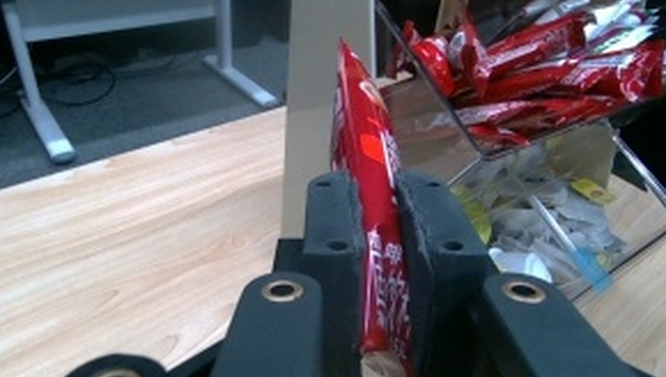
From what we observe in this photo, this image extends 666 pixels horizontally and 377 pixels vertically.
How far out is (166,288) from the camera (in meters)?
0.39

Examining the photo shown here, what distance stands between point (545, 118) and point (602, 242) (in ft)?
0.68

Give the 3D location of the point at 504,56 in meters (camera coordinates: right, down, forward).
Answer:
(0.083, -0.065, 0.244)

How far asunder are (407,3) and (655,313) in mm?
359

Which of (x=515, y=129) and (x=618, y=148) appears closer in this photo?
(x=515, y=129)

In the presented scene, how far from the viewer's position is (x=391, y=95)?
23.8 cm

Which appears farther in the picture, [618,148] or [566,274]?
[618,148]

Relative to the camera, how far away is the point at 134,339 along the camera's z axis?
1.141 ft

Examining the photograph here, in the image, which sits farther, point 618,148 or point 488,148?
point 618,148

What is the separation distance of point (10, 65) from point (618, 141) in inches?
77.78

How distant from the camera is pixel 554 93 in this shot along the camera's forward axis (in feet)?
0.77

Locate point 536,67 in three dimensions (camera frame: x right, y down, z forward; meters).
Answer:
(0.097, -0.057, 0.238)

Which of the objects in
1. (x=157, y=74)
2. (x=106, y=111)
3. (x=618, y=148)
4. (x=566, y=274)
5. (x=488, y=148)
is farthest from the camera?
(x=157, y=74)

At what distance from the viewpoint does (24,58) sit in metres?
1.57

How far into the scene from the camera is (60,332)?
0.34 meters

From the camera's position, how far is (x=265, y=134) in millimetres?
575

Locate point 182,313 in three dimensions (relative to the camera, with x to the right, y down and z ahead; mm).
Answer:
(-112, 93, 370)

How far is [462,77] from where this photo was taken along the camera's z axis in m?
0.22

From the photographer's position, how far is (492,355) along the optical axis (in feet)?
0.23

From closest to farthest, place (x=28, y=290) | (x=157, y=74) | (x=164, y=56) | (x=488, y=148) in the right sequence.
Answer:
(x=488, y=148), (x=28, y=290), (x=157, y=74), (x=164, y=56)

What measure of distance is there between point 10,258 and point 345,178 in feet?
1.28

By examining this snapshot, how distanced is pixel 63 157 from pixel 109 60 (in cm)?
75.7

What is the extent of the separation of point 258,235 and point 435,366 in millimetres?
372
